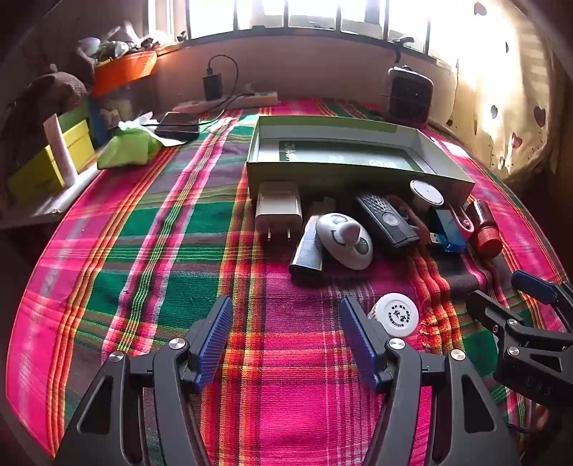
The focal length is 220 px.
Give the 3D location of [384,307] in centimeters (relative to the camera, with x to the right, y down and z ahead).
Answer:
(5.2, 3.4, 10.5)

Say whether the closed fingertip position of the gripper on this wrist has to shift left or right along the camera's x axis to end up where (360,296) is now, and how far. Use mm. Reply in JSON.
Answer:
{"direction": "right", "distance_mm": 45}

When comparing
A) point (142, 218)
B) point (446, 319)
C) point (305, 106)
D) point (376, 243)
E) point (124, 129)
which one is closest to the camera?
point (446, 319)

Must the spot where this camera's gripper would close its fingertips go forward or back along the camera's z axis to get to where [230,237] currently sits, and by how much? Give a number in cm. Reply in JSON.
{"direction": "forward", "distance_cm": 3.2}

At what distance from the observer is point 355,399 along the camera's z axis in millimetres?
87

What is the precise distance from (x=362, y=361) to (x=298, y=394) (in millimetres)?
40

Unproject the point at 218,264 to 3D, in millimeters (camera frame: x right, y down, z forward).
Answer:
(-46, 14, 146)

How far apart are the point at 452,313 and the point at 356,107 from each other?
54.5 centimetres

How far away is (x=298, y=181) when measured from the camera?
17.5 cm

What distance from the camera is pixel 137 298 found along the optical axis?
12.5 centimetres

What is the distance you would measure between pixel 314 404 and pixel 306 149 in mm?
262

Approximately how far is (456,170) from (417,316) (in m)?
0.213

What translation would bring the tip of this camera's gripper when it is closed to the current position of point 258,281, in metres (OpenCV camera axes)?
(-0.017, -0.011, 0.007)

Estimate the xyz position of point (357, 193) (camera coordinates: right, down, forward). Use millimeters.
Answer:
(58, -40, 168)

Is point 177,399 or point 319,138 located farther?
point 319,138

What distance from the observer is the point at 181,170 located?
236 mm

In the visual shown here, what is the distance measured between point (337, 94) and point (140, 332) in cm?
67.6

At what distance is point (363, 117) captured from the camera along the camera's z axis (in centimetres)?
40.5

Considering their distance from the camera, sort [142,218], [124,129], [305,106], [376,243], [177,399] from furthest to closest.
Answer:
[305,106], [124,129], [142,218], [376,243], [177,399]

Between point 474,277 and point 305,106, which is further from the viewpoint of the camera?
point 305,106

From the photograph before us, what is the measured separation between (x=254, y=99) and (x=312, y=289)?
471 millimetres

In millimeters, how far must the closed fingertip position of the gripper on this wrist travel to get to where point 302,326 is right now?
19

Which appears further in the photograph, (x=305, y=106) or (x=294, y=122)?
(x=305, y=106)

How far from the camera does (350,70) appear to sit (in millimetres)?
458

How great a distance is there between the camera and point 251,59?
1.459ft

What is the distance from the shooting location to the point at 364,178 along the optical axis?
173 millimetres

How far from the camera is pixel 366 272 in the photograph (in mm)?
141
